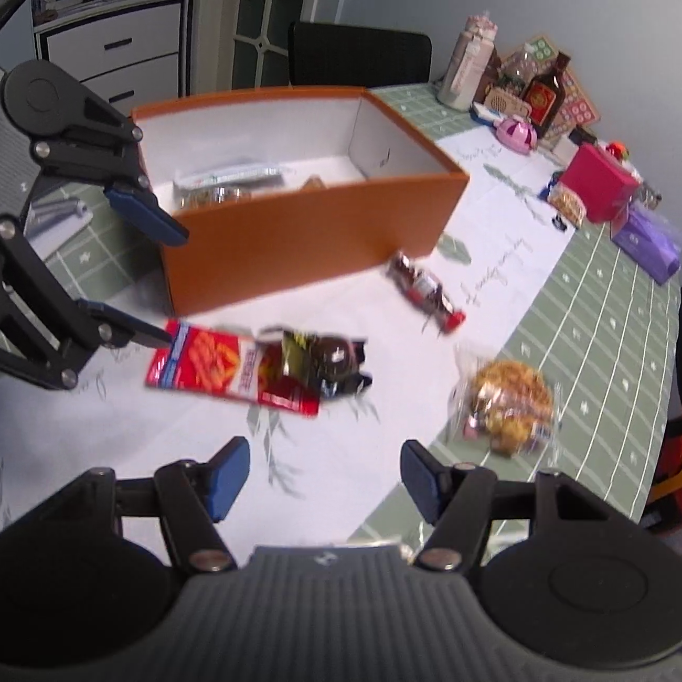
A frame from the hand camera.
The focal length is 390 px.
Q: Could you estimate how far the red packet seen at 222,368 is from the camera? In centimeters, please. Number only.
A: 30.8
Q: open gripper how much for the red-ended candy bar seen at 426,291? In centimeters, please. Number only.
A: 3.8
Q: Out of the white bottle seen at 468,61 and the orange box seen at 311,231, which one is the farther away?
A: white bottle
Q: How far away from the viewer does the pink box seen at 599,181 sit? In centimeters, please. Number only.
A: 55.8
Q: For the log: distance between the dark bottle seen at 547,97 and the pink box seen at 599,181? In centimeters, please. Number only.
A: 34.3
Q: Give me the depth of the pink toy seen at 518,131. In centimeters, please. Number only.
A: 65.6
